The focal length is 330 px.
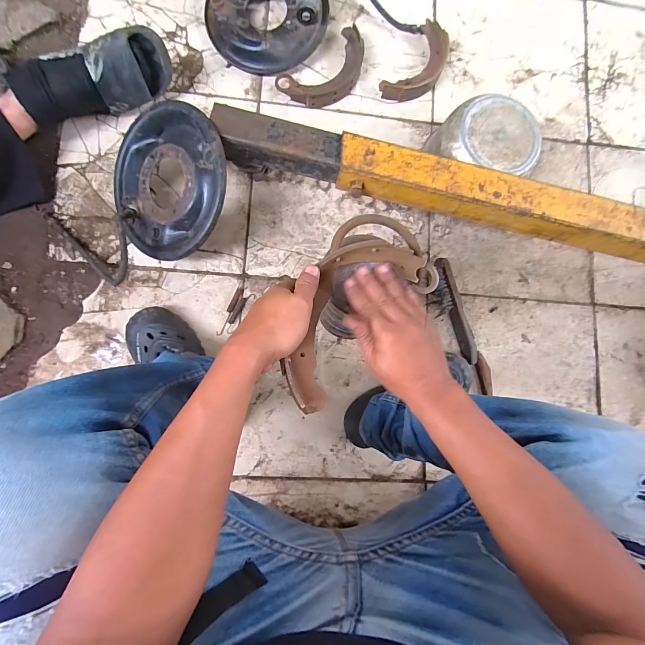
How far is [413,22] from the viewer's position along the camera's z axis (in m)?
0.780

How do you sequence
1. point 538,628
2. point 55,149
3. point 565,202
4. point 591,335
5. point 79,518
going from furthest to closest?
1. point 591,335
2. point 55,149
3. point 565,202
4. point 538,628
5. point 79,518

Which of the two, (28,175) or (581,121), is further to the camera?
(581,121)

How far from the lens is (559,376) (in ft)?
2.450

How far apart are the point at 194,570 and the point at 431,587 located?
0.717 feet

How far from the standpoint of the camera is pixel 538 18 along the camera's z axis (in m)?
0.827

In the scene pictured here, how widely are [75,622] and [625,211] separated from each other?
2.944ft

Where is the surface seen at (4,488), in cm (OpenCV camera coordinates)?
(-19.9, 10.4, 20.9)

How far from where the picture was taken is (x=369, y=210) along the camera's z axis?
0.747m

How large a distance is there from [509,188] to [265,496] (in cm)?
73.6

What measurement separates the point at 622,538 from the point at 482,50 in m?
0.995

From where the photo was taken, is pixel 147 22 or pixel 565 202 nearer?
pixel 565 202

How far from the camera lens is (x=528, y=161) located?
2.145ft

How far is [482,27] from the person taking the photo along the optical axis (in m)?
0.808

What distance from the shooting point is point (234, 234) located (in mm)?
711

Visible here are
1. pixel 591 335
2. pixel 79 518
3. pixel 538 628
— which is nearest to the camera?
pixel 79 518

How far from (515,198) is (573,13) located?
0.673 metres

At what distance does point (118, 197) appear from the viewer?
2.171 feet

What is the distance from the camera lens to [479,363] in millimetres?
720

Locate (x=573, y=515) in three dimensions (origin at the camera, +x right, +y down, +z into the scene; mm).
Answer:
(199, 153, 264)

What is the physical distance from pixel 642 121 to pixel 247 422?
1.198 meters

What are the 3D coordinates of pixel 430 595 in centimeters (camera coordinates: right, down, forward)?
(9.9, 25.1, 30.6)
